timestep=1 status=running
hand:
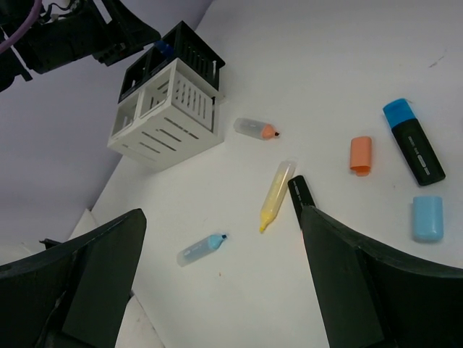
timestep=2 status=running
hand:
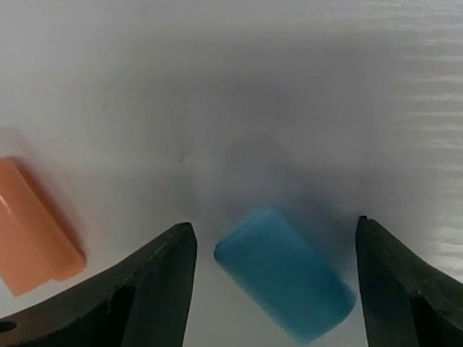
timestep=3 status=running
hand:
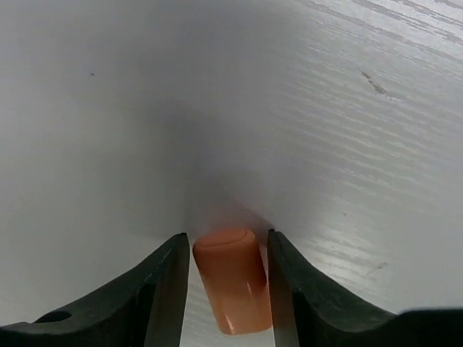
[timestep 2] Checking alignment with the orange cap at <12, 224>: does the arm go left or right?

Left

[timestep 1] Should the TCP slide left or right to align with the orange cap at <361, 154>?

Right

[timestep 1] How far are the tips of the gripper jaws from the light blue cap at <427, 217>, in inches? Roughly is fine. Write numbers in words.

Nine inches

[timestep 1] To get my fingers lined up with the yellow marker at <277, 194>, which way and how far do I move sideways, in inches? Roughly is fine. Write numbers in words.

Right: three inches

